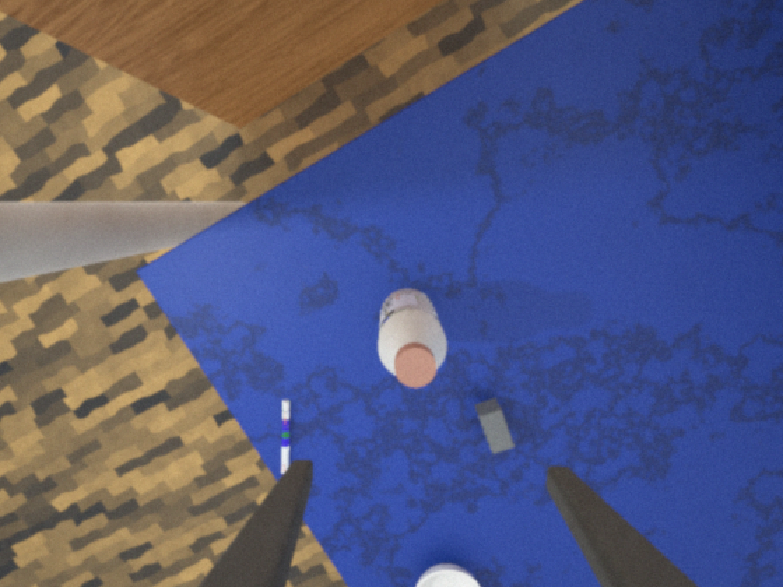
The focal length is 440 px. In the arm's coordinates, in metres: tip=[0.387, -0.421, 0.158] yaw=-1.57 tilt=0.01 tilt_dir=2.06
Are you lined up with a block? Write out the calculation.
Block: at (494, 425)
Where the gripper would land: (407, 319)
Gap right in the picture ≈ 0.097 m
Gap up in the picture ≈ -0.134 m
Picture right, in the arm's axes = (cos(yaw), sin(yaw)) = (cos(-1.57), sin(-1.57)) = (0.001, -1.000)
Picture up, in the arm's axes = (-sin(yaw), cos(yaw)) = (1.000, 0.001)
Move = gap right · picture right + gap up · picture up = 0.097 · (0.001, -1.000) + (-0.134) · (1.000, 0.001) = (-0.134, -0.097) m
Target = tip + move = (0.387, -0.421) + (-0.134, -0.097) = (0.253, -0.518) m
Length of the move = √((-0.134)² + (-0.097)²) = 0.165 m
Lined up (within 0.02 m)? 0.165 ≥ 0.02, so no
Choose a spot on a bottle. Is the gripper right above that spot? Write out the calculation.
Bottle: at (411, 337)
Where the gripper would land: (407, 319)
Gap right in the picture ≈ 0.003 m
Gap up in the picture ≈ -0.009 m
Picture right, in the arm's axes = (cos(yaw), sin(yaw)) = (cos(-1.57), sin(-1.57)) = (0.001, -1.000)
Picture up, in the arm's axes = (-sin(yaw), cos(yaw)) = (1.000, 0.001)
Move = gap right · picture right + gap up · picture up = 0.003 · (0.001, -1.000) + (-0.009) · (1.000, 0.001) = (-0.009, -0.003) m
Target = tip + move = (0.387, -0.421) + (-0.009, -0.003) = (0.378, -0.424) m
Length of the move = √((-0.009)² + (-0.003)²) = 0.009 m
Lined up (within 0.02 m)? 0.009 < 0.02, so yes
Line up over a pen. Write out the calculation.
Pen: at (285, 436)
Where the gripper would land: (407, 319)
Gap right in the picture ≈ -0.127 m
Gap up in the picture ≈ -0.166 m
Picture right, in the arm's axes = (cos(yaw), sin(yaw)) = (cos(-1.57), sin(-1.57)) = (0.001, -1.000)
Picture up, in the arm's axes = (-sin(yaw), cos(yaw)) = (1.000, 0.001)
Move = gap right · picture right + gap up · picture up = -0.127 · (0.001, -1.000) + (-0.166) · (1.000, 0.001) = (-0.166, 0.127) m
Target = tip + move = (0.387, -0.421) + (-0.166, 0.127) = (0.221, -0.294) m
Length of the move = √((-0.166)² + 0.127²) = 0.209 m
Already lined up (within 0.02 m)? 0.209 ≥ 0.02, so no
